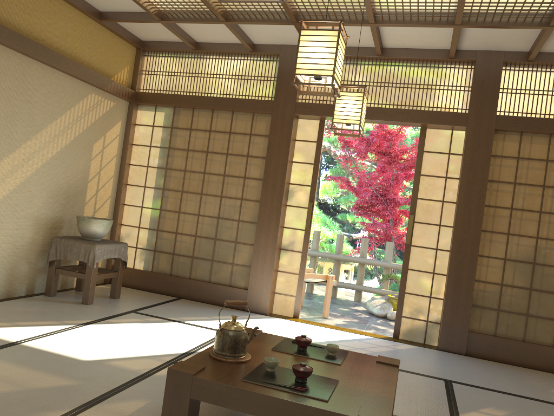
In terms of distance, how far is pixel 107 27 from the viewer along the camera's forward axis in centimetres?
530

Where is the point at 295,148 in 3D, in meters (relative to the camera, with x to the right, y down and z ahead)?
(0.21, -0.67, 5.46)

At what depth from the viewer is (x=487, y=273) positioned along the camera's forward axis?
4.72 meters

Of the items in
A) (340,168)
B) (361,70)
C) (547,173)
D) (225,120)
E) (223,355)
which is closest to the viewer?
(223,355)

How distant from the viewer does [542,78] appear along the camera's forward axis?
4671 mm

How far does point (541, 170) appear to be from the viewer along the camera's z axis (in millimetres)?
4636

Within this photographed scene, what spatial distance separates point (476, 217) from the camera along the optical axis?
4690mm

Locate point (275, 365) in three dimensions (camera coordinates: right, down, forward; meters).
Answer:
(-0.01, 0.76, 2.33)

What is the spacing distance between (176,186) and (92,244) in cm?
141

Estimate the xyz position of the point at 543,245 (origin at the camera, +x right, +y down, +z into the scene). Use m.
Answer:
(2.55, 0.36, 4.60)

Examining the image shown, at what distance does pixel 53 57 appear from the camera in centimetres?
456

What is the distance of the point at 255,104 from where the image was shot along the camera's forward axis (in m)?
5.41

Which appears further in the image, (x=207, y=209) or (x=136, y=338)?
(x=207, y=209)

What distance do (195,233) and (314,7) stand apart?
2.81 m

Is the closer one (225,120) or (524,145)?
(524,145)

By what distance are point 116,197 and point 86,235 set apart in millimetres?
1137

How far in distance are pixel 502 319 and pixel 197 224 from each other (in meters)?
3.40

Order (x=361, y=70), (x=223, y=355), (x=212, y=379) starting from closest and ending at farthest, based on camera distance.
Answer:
(x=212, y=379)
(x=223, y=355)
(x=361, y=70)

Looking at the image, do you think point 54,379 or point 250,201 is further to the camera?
point 250,201

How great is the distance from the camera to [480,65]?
15.6 ft

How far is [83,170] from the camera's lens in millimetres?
5256

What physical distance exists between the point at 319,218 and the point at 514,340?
696cm

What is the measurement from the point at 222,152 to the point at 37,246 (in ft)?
7.17
